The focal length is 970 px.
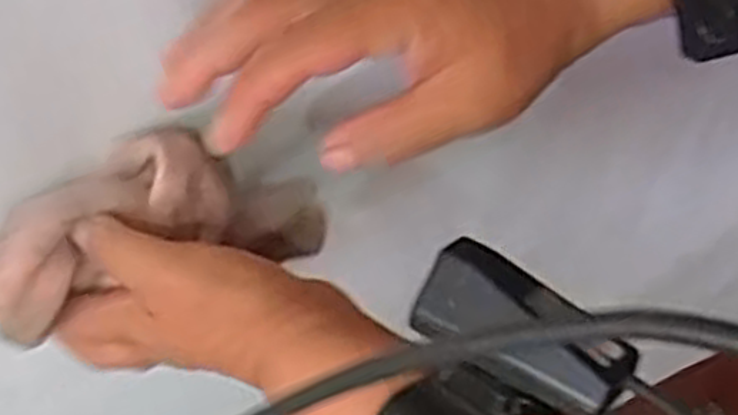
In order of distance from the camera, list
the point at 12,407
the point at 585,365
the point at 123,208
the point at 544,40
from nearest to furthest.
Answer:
the point at 585,365
the point at 544,40
the point at 123,208
the point at 12,407

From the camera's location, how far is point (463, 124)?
336mm

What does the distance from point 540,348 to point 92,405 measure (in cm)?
32.2

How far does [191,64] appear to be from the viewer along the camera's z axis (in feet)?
1.10

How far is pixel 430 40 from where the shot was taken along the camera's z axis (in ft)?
1.06

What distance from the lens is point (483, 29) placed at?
0.33 meters

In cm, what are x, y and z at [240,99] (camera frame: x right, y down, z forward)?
(-4.2, -3.6, 31.7)

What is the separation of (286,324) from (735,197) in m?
0.57

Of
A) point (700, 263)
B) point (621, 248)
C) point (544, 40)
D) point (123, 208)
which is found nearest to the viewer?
point (544, 40)

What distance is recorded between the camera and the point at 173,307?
1.157ft

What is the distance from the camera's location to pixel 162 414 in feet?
1.91

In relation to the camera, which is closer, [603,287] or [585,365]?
[585,365]

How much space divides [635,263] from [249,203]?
476mm

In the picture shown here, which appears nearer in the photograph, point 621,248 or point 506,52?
point 506,52

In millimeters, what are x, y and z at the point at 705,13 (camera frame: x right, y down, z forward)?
(111, -64, 327)

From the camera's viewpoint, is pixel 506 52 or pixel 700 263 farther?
pixel 700 263

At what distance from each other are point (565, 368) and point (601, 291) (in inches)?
20.27

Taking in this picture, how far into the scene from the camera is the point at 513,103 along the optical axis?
0.34 m

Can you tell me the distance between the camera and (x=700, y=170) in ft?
2.46

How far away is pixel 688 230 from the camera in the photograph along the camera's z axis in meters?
0.81

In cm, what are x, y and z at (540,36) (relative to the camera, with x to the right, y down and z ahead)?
(5.8, -5.8, 33.4)

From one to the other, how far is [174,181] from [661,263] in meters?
0.55

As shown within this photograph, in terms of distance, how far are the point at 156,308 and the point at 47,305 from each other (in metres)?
0.05
